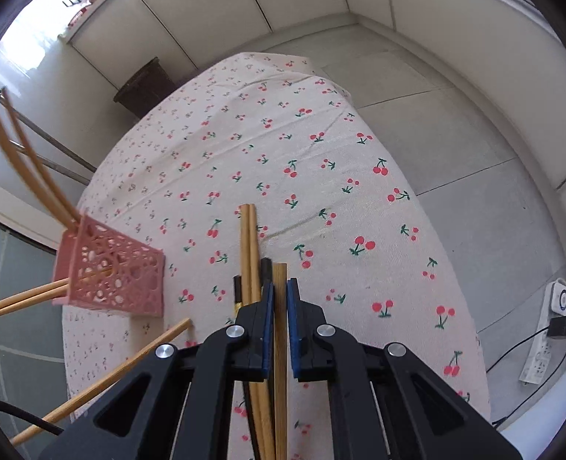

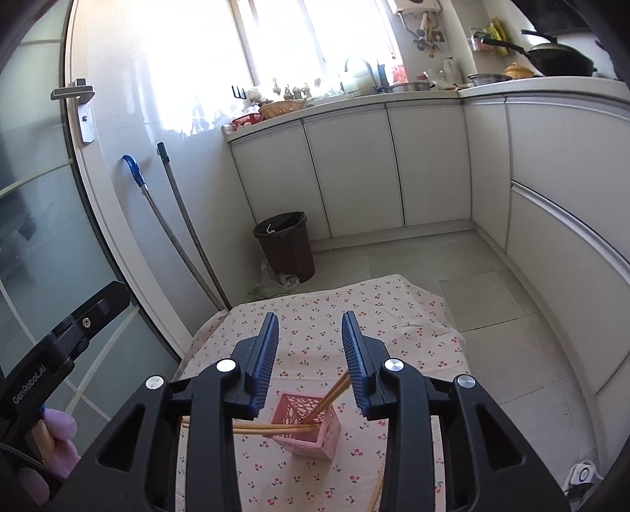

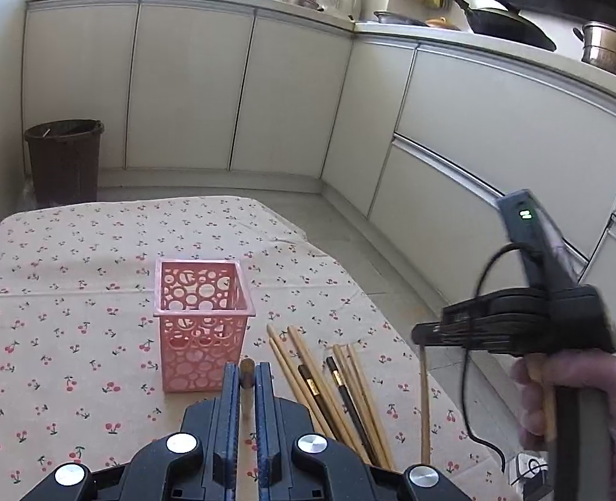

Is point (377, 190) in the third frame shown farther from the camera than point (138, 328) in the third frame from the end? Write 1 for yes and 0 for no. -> 1
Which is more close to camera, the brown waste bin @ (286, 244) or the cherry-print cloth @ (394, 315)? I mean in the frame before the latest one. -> The cherry-print cloth
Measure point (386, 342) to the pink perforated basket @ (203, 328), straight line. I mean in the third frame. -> 26.1 cm
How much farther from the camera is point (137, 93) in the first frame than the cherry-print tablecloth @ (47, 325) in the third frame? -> 33.0 cm
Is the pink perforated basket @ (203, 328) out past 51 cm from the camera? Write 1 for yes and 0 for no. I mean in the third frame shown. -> 0
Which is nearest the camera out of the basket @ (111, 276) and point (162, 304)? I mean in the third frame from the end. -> The basket @ (111, 276)
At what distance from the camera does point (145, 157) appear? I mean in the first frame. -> 29.8 cm
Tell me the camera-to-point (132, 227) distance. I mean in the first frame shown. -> 25.8 cm
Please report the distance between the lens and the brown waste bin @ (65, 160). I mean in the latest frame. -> 83.3 cm
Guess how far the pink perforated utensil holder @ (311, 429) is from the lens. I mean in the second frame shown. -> 28.6 cm
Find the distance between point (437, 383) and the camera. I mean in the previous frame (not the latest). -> 7.1 cm
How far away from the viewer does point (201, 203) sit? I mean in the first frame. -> 22.0 cm
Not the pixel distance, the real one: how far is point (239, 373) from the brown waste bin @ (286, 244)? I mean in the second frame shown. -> 100.8 cm
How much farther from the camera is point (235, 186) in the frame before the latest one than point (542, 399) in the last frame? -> 99.7 cm
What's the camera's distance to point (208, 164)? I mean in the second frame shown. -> 96.7 cm
